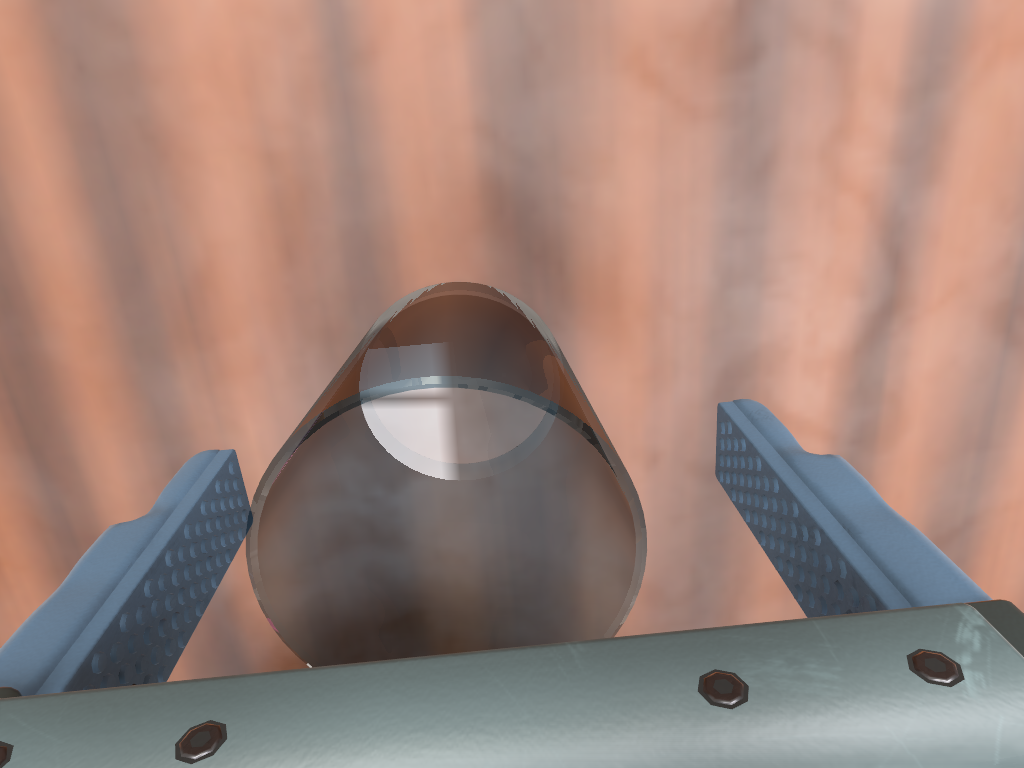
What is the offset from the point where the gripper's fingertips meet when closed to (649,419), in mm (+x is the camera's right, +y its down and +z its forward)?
(50, -7, 53)

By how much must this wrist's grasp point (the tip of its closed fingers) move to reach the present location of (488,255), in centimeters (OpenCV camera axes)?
(0.1, -5.5, 3.2)

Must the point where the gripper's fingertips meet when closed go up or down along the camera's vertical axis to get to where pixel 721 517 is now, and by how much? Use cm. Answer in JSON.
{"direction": "down", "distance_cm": 2.6}

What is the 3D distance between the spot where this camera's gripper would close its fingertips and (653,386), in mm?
73

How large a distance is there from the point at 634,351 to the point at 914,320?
0.085 metres

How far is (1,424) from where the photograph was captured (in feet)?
0.678

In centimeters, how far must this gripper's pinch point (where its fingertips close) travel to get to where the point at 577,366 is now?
5.8

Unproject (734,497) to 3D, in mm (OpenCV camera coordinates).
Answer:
(49, 25, 152)

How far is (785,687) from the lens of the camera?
6.6cm

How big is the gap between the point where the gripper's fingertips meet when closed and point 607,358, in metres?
0.063

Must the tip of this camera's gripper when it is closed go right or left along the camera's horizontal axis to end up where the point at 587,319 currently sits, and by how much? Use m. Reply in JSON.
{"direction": "right", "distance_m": 0.029}

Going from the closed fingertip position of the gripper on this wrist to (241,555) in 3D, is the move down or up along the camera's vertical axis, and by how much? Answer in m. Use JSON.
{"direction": "down", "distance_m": 0.038}

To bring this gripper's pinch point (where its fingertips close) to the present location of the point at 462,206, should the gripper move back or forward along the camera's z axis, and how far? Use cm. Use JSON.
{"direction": "forward", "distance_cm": 2.7}

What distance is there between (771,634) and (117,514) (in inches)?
8.38

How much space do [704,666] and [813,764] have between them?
13 millimetres

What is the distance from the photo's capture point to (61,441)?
0.210 m

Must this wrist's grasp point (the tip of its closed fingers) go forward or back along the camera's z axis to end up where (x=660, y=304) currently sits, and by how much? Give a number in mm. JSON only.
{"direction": "forward", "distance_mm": 40}

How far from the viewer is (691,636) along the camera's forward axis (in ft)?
0.241

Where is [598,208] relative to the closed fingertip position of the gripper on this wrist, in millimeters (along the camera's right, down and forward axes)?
(31, -67, 29)

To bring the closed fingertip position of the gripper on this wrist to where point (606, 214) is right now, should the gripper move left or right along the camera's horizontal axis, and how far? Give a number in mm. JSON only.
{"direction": "right", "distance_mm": 33}
